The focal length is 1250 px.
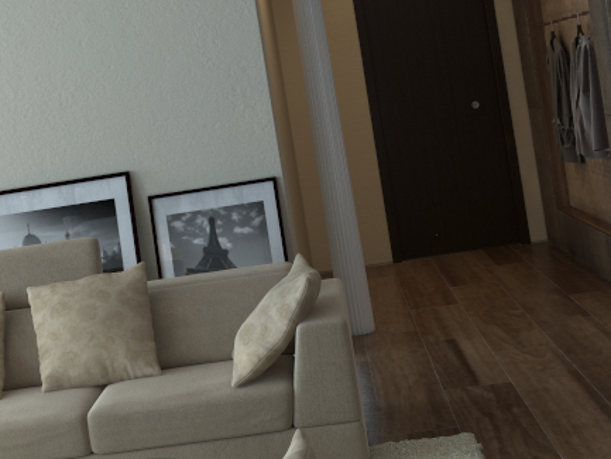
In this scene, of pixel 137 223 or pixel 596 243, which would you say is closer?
pixel 137 223

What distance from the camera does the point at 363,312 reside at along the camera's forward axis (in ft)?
23.6

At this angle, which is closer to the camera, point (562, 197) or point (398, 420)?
point (398, 420)

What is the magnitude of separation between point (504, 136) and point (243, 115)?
3.47 meters

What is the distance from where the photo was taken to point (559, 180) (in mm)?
9085

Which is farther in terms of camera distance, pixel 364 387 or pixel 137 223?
pixel 137 223

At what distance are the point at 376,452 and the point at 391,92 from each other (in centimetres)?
516

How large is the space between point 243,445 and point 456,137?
17.9 ft

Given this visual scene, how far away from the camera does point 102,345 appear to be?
16.3 ft

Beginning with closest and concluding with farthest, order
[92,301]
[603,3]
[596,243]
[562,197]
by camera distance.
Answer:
[92,301]
[603,3]
[596,243]
[562,197]

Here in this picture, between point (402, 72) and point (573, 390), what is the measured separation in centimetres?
461

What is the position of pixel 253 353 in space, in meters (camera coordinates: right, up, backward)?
(-0.19, -0.45, -4.64)

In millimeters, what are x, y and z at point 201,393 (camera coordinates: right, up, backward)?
(-387, -603, -4648)

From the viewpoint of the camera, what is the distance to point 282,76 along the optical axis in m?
9.55

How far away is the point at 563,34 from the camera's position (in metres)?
8.32

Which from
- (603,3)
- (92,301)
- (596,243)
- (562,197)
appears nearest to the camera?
(92,301)

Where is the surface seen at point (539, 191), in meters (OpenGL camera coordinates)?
(1.75, 0.29, -9.64)

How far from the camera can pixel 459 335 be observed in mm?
6821

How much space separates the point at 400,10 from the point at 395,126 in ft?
2.90

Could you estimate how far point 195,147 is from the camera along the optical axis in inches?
264

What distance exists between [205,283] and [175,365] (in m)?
0.37

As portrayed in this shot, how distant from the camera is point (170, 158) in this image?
671 cm

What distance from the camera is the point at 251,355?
15.2 feet
